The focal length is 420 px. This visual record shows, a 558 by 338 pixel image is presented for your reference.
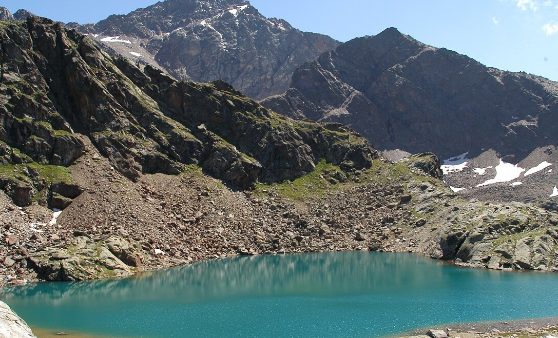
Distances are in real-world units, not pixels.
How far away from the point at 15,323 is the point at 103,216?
59803 mm

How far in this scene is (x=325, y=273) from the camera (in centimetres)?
6312

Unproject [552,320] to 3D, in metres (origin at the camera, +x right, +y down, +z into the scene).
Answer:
(22.09, 12.25, 34.24)

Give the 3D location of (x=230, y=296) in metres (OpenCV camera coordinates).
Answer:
(-5.47, 14.31, 46.79)

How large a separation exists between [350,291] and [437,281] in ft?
42.6

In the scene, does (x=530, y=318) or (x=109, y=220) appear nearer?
(x=530, y=318)

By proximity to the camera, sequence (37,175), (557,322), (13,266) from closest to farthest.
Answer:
(557,322) < (13,266) < (37,175)

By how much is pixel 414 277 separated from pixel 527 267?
19.4 metres

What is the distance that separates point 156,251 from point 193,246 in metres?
7.66

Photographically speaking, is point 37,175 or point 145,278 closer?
point 145,278

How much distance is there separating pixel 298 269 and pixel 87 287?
31.2 metres

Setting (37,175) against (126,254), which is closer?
(126,254)

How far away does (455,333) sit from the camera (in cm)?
2992

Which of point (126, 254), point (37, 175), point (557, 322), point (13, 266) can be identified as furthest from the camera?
point (37, 175)

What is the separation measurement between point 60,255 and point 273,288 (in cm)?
2955

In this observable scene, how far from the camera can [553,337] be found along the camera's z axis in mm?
27327

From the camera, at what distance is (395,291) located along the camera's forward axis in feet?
160

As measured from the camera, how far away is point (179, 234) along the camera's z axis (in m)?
76.8

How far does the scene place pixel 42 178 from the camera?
76.9 m

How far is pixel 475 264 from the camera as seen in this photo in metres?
67.1

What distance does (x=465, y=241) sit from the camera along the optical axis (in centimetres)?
7353

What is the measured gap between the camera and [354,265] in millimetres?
69586

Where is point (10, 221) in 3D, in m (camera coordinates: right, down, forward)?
(-39.47, 7.77, 60.80)
